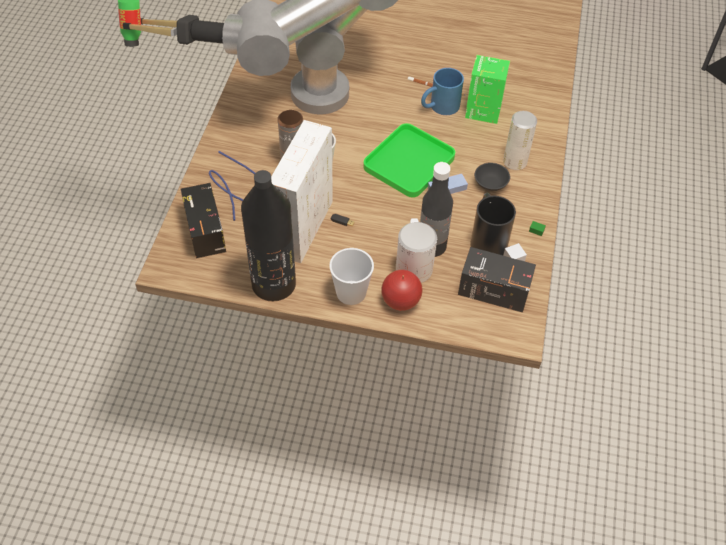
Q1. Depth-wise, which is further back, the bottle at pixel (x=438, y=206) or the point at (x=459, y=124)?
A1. That's the point at (x=459, y=124).

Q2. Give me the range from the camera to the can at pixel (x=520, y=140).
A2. 6.2 ft or so.

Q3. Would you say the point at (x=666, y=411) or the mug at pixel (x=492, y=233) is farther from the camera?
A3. The point at (x=666, y=411) is the farther one.

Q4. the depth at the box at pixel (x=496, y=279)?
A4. Around 5.6 ft.

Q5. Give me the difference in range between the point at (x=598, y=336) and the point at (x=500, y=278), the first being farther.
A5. Just about 2.8 ft.

